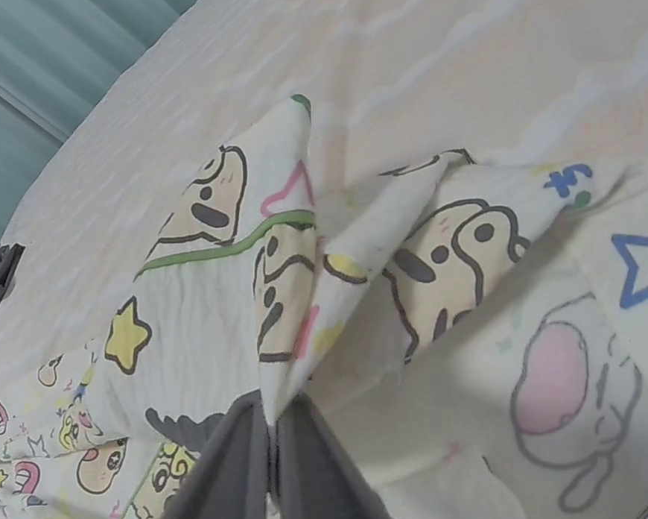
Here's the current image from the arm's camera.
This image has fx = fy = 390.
The distance from the surface at <503, 133> to the surface at <411, 188> is 5.6 cm.
The camera sees the surface at <5, 447> at a depth of 22.1 cm.
The surface at <367, 76> has a depth from the camera of 19.8 cm.
The z-distance from the camera to the surface at <411, 188> is 10.6 cm.
Ranking the surface at <187, 242> and the surface at <503, 133> by depth, the farther comes out as the surface at <503, 133>.
